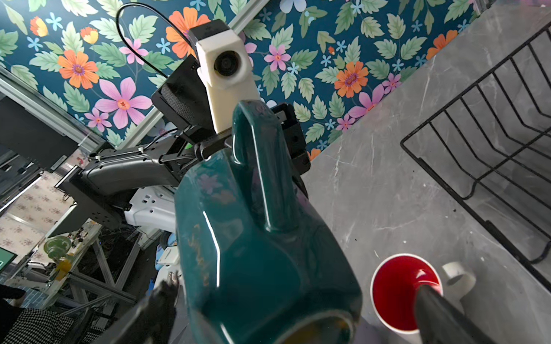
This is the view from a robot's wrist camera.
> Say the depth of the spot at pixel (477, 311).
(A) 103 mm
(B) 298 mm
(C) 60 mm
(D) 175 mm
(B)
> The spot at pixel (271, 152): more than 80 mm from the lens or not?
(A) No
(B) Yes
(B)
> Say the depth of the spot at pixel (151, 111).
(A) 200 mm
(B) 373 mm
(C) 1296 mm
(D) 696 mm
(D)
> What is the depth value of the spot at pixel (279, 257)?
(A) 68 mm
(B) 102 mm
(B)
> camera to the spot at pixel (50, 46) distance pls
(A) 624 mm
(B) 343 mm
(A)
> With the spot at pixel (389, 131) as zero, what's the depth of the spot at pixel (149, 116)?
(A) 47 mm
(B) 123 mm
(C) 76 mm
(B)
